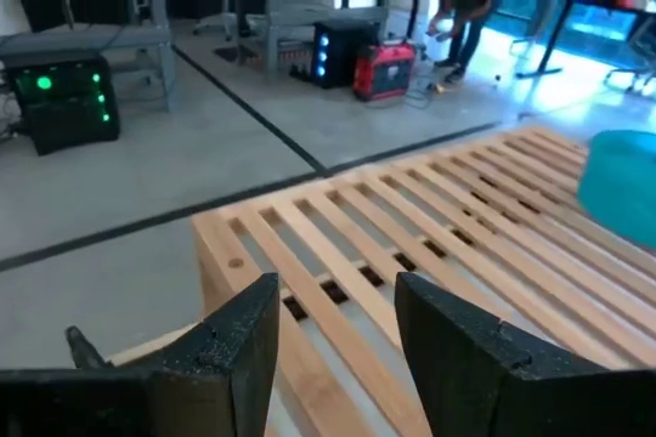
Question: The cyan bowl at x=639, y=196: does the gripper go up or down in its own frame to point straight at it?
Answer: Down

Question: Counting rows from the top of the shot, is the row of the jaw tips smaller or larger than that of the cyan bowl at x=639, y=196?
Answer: Larger

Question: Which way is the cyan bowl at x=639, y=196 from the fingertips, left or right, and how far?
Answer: Right by 22.7 cm

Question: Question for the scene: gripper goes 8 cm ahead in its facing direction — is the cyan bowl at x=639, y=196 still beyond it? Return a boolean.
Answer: True

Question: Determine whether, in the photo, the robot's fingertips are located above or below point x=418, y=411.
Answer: Above

